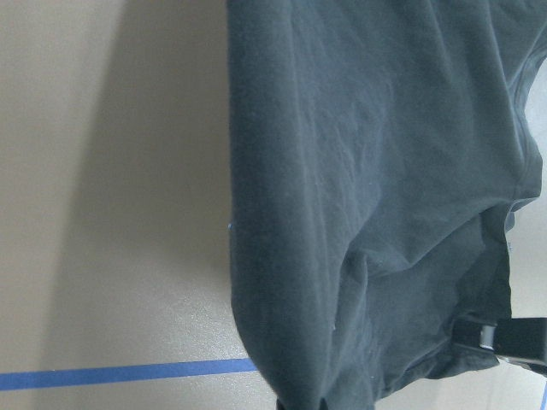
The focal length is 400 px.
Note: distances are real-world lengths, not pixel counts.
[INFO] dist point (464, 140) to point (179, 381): 28.0 cm
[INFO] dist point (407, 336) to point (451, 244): 8.8 cm
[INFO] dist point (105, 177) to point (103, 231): 3.1 cm
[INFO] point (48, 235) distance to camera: 21.3 cm
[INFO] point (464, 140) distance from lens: 32.0 cm
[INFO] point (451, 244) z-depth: 34.4 cm
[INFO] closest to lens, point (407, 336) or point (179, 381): point (179, 381)
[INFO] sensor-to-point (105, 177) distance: 21.9 cm
